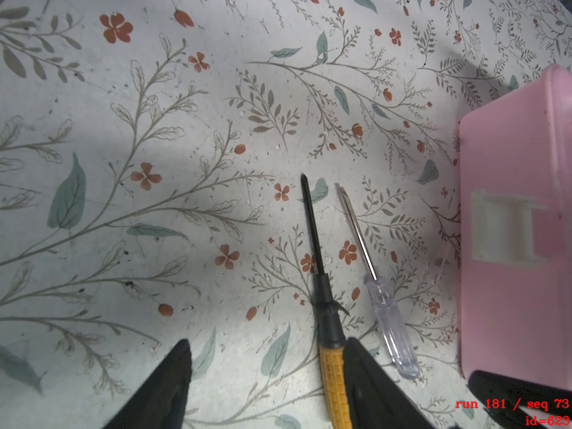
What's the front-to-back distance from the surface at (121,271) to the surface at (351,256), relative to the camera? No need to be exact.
In this image, the surface at (351,256) is behind the surface at (121,271) by roughly 3 in.
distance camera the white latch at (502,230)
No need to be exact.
Looking through the camera, the white latch at (502,230) is about 8 in away.
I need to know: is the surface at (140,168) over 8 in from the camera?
no
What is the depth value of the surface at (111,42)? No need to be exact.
The surface at (111,42) lies at roughly 5 in from the camera.
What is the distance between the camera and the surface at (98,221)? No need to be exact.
The distance from the camera to the surface at (98,221) is 5 in.
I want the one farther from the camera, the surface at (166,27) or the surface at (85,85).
Of the surface at (166,27) and the surface at (85,85), the camera is farther from the surface at (166,27).
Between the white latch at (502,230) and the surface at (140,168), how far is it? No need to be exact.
Measured point to point, the surface at (140,168) and the white latch at (502,230) are 10 in apart.
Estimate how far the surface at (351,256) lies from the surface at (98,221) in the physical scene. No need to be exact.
As the crow flies, the surface at (98,221) to the surface at (351,256) is 6 in.
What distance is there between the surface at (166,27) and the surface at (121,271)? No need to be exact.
Going straight from the surface at (166,27) to the surface at (121,271) covers 5 in.
